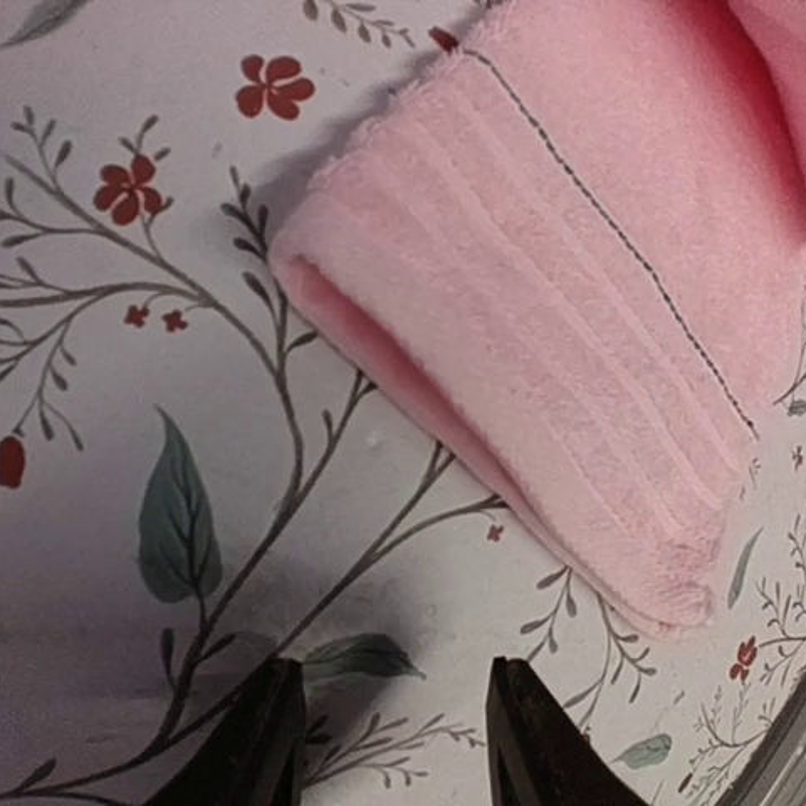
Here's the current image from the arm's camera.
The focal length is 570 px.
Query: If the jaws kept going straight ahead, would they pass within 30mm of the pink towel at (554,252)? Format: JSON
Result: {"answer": false}
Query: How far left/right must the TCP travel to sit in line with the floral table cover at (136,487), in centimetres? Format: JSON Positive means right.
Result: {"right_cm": -4.3}
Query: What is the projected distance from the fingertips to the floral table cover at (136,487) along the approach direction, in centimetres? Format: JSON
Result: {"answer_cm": 0.9}
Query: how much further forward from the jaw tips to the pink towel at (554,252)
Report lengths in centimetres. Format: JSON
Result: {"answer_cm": 6.3}
